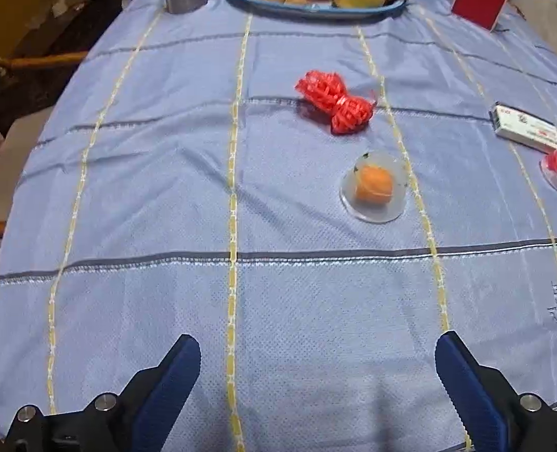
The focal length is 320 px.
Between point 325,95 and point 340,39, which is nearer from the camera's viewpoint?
point 325,95

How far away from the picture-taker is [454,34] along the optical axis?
40.5 centimetres

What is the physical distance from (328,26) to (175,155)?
0.292m

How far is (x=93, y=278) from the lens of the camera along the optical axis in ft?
0.717

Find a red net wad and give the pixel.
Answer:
[336,100]

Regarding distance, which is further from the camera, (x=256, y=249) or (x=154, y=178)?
(x=154, y=178)

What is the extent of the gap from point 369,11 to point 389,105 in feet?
0.670

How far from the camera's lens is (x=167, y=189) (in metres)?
0.256

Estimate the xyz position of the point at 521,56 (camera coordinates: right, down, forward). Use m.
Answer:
(0.441, -0.341, 0.402)

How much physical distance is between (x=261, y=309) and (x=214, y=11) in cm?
45.8

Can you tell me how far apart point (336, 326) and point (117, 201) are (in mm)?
208

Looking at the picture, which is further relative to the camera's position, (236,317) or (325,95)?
(325,95)

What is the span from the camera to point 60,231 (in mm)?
238

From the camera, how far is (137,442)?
0.062m

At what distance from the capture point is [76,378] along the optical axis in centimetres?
17.9

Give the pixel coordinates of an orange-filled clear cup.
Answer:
(373, 187)

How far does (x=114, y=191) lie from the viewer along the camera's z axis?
256mm

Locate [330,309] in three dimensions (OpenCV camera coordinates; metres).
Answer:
(0.035, 0.057, 0.210)

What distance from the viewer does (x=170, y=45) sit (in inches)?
14.36
